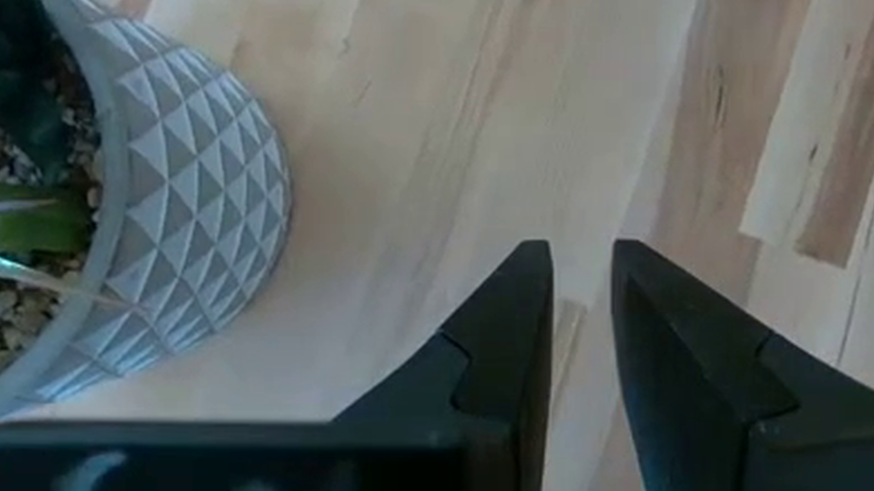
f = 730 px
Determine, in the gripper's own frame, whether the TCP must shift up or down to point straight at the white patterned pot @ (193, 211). down
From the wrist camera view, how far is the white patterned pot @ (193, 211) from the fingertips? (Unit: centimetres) about 14.6 cm
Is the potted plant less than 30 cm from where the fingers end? yes
